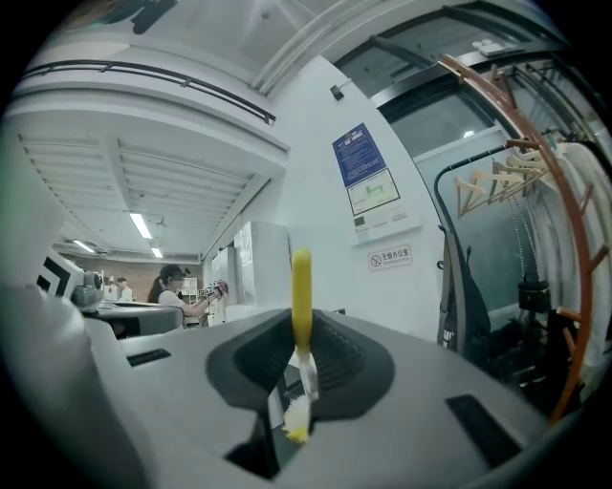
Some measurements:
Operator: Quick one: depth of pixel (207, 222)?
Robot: 294.4 centimeters.
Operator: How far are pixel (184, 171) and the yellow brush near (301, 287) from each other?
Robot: Looks like 238.3 centimeters.
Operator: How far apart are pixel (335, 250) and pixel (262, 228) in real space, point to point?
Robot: Estimated: 63.4 centimeters.
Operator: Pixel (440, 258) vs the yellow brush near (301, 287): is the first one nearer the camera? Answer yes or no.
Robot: no
